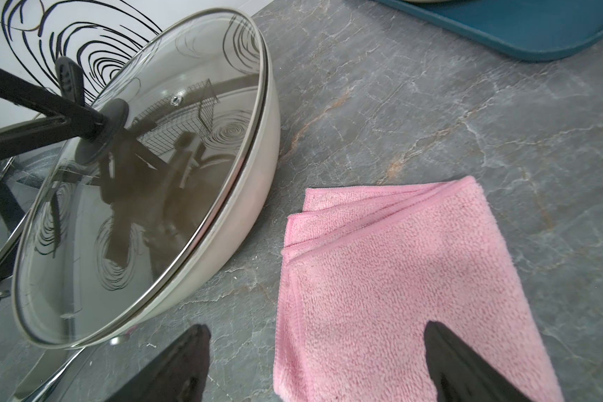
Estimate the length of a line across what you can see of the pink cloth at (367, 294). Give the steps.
True span ≈ 15.9 cm
Opposite edges: (279, 294), (523, 294)
Span in the image = 523 − 279 = 244 px
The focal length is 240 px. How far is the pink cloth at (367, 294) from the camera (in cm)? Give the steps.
Distance from the camera = focal length × true span ÷ span in the image = 240 × 15.9 ÷ 244 = 15.6 cm
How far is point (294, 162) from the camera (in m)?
0.249
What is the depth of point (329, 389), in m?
0.151
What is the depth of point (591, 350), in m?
0.119
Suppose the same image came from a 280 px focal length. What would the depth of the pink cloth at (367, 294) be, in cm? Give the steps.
Distance from the camera = focal length × true span ÷ span in the image = 280 × 15.9 ÷ 244 = 18.2 cm
